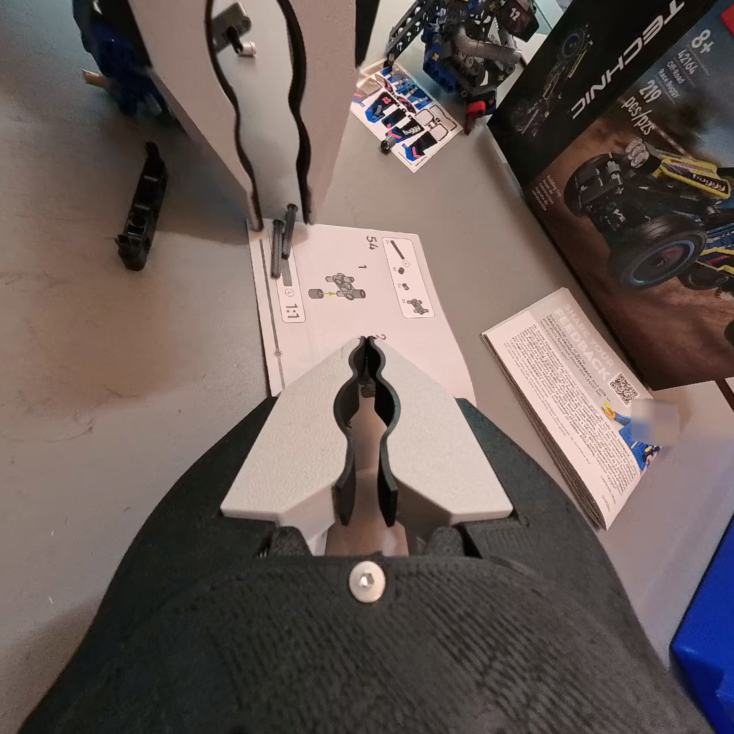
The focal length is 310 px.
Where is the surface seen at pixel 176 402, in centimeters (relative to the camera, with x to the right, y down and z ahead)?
(-7.6, 1.4, 12.3)

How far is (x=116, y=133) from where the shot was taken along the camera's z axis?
0.472 ft

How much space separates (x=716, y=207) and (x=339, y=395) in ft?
0.800

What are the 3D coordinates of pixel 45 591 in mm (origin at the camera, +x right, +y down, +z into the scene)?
(-100, 69, 95)

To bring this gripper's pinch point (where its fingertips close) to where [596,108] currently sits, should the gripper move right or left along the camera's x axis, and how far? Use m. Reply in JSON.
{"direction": "right", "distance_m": 0.148}

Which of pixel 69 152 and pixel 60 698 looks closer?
pixel 60 698

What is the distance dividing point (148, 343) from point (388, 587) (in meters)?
0.128

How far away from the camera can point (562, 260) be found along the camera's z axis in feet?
0.825

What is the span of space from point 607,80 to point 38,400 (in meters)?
0.334

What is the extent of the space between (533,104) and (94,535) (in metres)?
0.351

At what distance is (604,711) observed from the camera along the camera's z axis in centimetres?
3.8

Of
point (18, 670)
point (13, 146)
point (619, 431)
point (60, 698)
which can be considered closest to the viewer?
point (60, 698)

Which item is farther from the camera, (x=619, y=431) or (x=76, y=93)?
(x=619, y=431)

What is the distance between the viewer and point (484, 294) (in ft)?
0.678

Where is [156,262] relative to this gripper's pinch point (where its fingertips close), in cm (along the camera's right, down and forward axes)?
(-9.2, -3.1, -1.8)

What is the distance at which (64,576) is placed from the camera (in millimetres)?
98

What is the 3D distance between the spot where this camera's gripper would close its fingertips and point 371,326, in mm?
15

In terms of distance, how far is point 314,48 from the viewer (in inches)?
4.13

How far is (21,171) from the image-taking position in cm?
12.5

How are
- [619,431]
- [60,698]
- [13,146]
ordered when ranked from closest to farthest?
1. [60,698]
2. [13,146]
3. [619,431]

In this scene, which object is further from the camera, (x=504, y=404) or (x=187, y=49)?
(x=504, y=404)

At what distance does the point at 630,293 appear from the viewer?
0.733 feet

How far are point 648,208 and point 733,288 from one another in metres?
0.069

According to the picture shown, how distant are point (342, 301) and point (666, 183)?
211 mm

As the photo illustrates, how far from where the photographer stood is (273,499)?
6.6 cm

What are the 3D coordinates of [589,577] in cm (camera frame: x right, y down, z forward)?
(3.9, 3.7, 5.4)

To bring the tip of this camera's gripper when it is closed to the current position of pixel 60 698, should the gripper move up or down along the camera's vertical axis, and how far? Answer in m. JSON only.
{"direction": "down", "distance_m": 0.059}
